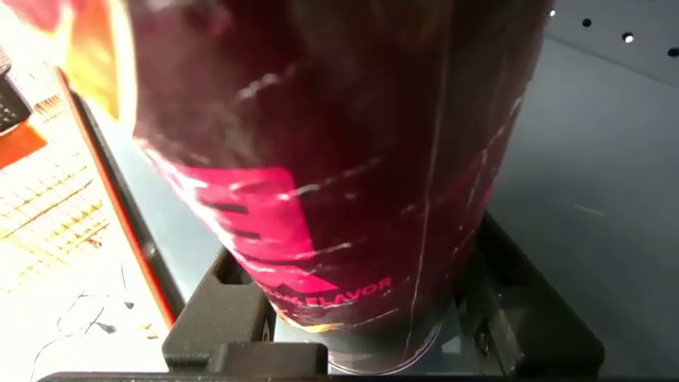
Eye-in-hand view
Say the depth of pixel (x=525, y=227).
[A] 22.6 inches
[B] 12.6 inches
[C] 7.0 inches
[D] 40.5 inches
C
Now find how far pixel (x=525, y=227) is from pixel (x=619, y=30).
[A] 2.9 inches
[B] 5.7 inches
B
For this photo, is pixel (x=561, y=46) or pixel (x=524, y=137) closer to the camera?
[A] pixel (x=561, y=46)
[B] pixel (x=524, y=137)
B
What's the distance to pixel (x=507, y=183) from the camera position?
[A] 7.7 inches
[B] 12.3 inches
A
Report the depth value at pixel (x=631, y=129).
[A] 4.9 inches
[B] 8.0 inches
B
closer to camera: pixel (x=166, y=308) or pixel (x=619, y=30)?
[A] pixel (x=166, y=308)
[B] pixel (x=619, y=30)
A
How far is pixel (x=631, y=129) located from pixel (x=507, y=183)?
[A] 1.5 inches
[B] 3.4 inches
[C] 2.3 inches
[D] 1.0 inches
B
Tell me how far it is between pixel (x=524, y=137) and pixel (x=561, y=46).
[A] 0.8 inches
[B] 3.5 inches
[C] 7.4 inches
[D] 1.6 inches
B
